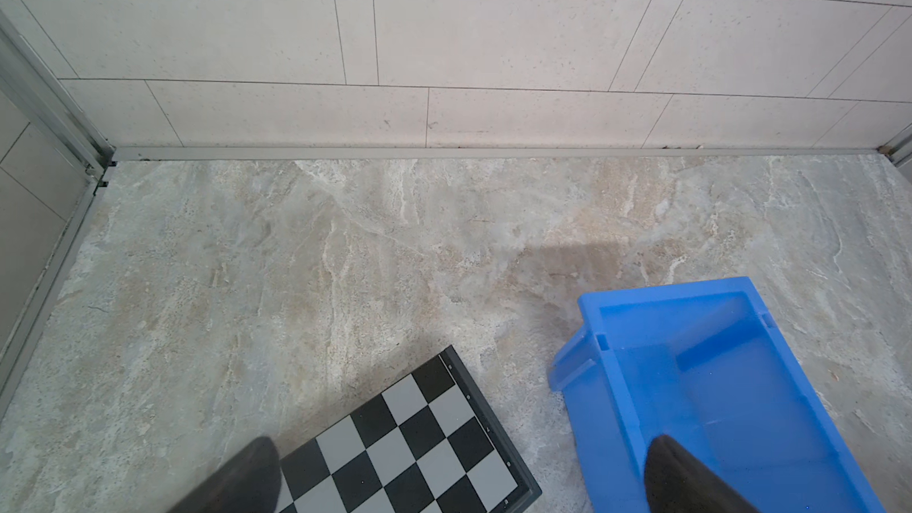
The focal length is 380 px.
end effector lateral offset to the blue bin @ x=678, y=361: Right: 8 inches
jaw tip to the black-and-white chessboard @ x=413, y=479 distance: 8 inches
jaw tips to the blue bin forward along the approach axis: 9 inches
